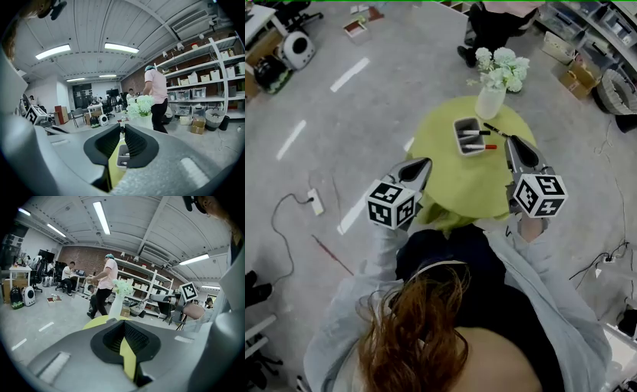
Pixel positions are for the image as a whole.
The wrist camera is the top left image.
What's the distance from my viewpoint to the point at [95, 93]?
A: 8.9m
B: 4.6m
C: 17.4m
B: 4.6m

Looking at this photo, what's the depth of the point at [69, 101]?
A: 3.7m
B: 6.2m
A: 3.7m

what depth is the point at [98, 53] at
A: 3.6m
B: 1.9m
B: 1.9m

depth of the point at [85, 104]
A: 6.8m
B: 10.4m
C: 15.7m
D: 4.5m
D: 4.5m

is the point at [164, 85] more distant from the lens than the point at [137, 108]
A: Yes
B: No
A: Yes

